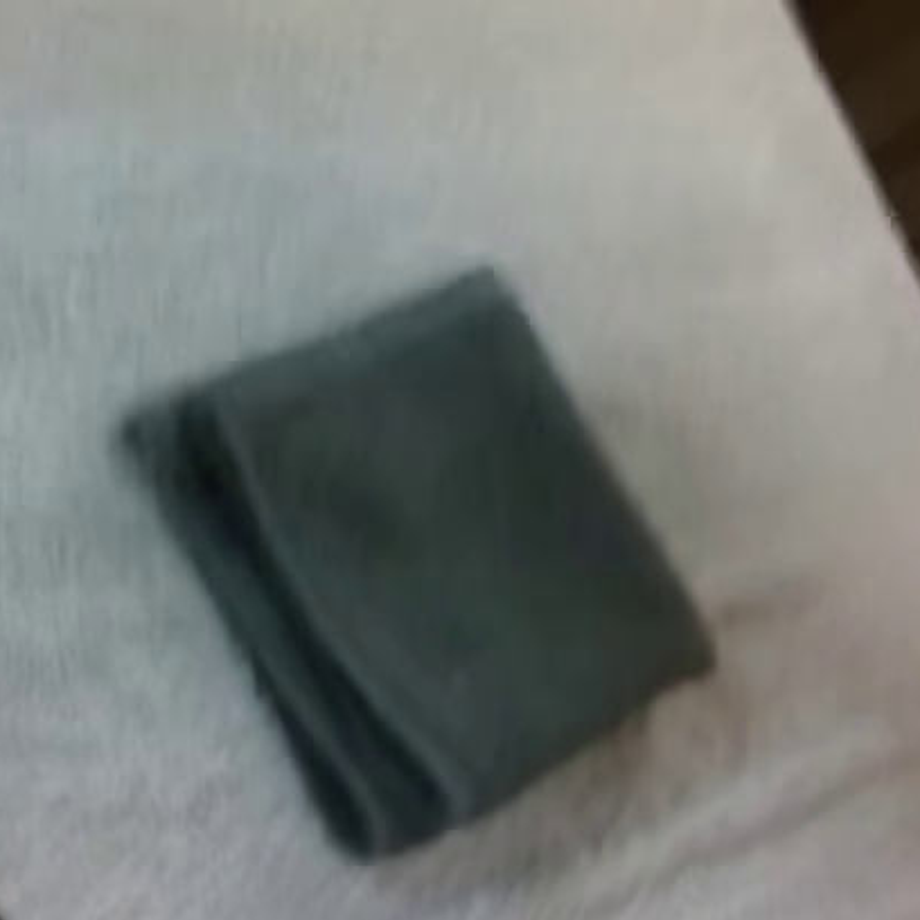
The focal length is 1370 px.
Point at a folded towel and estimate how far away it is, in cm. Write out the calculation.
Pixel: (420, 553)
Endpoints: (314, 344), (540, 772)
Apparent span = sqrt((540 - 314)**2 + (772 - 344)**2) = 484 px
True span ~ 13.9 cm
Distance = focal length * true span / apparent span = 1370 * 13.9 / 484 = 39.3 cm
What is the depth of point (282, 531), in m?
0.360
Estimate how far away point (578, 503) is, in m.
0.426
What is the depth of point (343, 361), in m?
0.402
